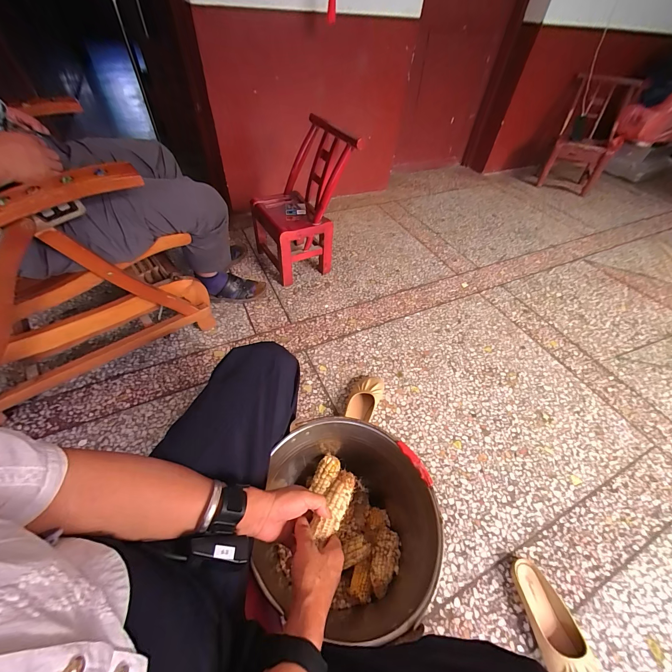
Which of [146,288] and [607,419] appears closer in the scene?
[146,288]

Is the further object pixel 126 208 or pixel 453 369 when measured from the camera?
pixel 453 369

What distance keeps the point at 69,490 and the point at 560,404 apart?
4.114 feet

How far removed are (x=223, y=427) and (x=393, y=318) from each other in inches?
35.98

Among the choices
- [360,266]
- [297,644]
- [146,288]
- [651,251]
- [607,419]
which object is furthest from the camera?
[651,251]

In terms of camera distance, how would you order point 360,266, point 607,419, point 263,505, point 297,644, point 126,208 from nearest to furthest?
point 297,644, point 263,505, point 126,208, point 607,419, point 360,266

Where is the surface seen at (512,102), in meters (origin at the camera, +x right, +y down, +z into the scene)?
(1.121, -1.485, 1.934)

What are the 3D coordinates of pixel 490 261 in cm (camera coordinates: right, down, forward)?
(78.3, -37.8, 154.7)

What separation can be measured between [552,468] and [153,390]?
1.24 metres

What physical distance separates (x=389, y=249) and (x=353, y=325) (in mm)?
564

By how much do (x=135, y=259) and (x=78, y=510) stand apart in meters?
0.67

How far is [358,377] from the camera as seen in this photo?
105.0 centimetres

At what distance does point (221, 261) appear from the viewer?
3.366 ft

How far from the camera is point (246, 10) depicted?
103.5 centimetres

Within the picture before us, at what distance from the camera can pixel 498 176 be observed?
7.166ft

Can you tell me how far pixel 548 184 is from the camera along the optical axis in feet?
6.95

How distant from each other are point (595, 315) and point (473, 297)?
0.52m

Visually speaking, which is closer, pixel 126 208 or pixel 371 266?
pixel 126 208

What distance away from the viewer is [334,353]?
3.677 ft

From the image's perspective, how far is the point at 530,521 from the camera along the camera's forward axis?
0.80m

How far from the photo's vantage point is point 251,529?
40.9cm

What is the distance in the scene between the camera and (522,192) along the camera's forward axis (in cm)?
205.5

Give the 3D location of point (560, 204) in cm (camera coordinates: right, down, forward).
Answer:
(146.5, -85.7, 198.6)
